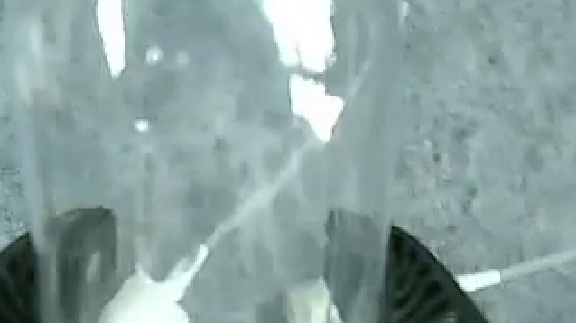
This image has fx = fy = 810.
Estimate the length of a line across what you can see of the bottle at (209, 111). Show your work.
Actual span ≈ 10.1 cm
Edge pixels: (20, 111), (392, 111)
Span in the image = 392 - 20 = 372 px
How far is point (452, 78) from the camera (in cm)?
24.3
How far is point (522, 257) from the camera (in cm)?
25.1
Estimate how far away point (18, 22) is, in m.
0.201
